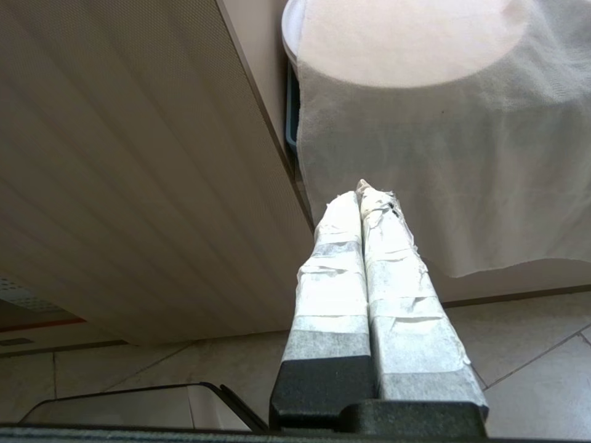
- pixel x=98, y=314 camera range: 63.5 cm
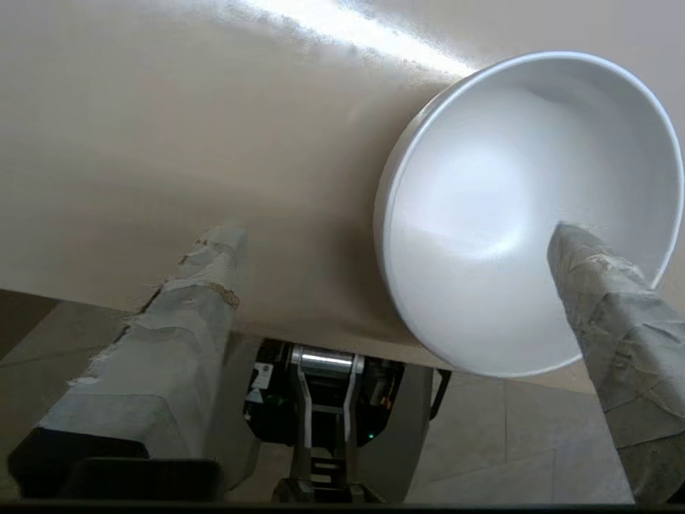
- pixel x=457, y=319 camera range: 17.9 cm
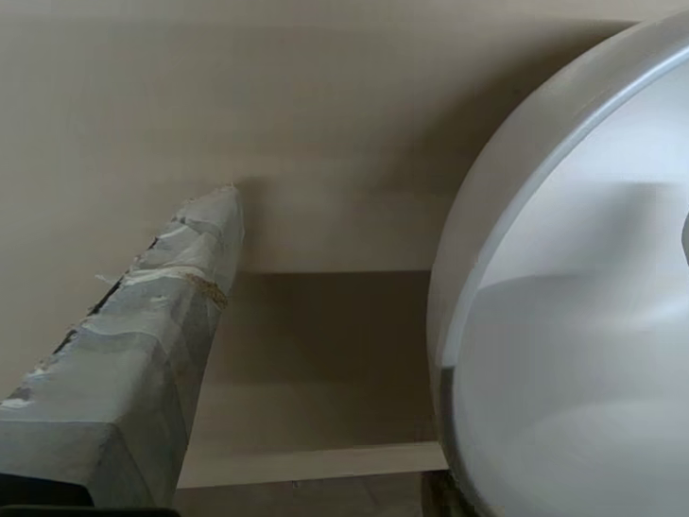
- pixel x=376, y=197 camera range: 15.1 cm
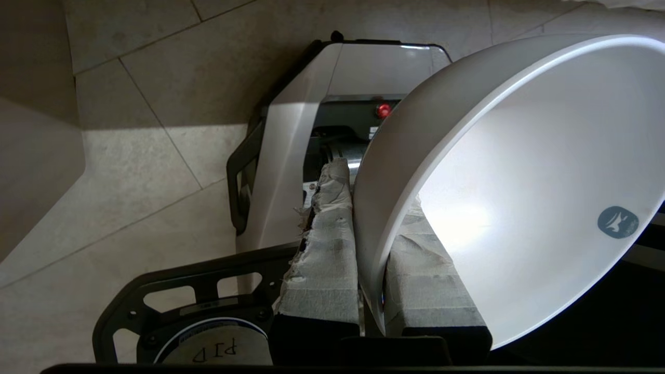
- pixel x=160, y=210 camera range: 81.5 cm
